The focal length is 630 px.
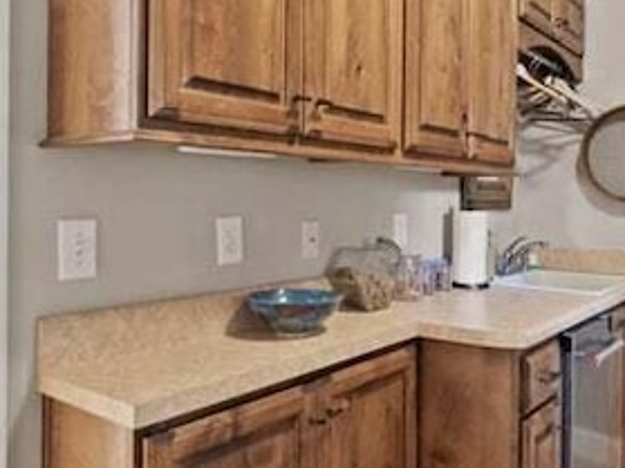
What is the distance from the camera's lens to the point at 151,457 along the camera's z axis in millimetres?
1107

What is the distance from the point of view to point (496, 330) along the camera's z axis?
1618 millimetres

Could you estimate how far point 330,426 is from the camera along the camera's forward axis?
1.45 m

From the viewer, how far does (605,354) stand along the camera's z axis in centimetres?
211

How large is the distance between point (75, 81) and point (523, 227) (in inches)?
98.0

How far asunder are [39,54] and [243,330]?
0.81 m

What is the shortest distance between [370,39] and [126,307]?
0.93 meters

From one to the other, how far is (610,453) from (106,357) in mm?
1821

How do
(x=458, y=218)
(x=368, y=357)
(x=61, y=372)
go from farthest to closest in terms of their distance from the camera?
1. (x=458, y=218)
2. (x=368, y=357)
3. (x=61, y=372)

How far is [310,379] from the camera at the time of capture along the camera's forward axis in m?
1.40

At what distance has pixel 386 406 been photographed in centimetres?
163

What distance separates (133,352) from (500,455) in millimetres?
966

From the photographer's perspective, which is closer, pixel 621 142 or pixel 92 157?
pixel 92 157

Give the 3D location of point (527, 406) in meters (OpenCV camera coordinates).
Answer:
(0.58, 0.46, 1.64)

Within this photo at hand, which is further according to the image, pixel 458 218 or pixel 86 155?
pixel 458 218

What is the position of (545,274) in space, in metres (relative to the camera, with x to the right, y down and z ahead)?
(1.13, 0.19, 2.93)

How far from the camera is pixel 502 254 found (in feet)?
9.83

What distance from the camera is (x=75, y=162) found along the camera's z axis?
143 cm

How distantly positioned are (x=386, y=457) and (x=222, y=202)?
803 mm

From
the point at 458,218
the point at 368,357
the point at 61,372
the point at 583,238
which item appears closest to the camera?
the point at 61,372

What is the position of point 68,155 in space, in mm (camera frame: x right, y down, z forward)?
(-525, -172, 1419)

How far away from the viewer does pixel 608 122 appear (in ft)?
9.52

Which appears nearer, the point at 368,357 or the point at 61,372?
the point at 61,372
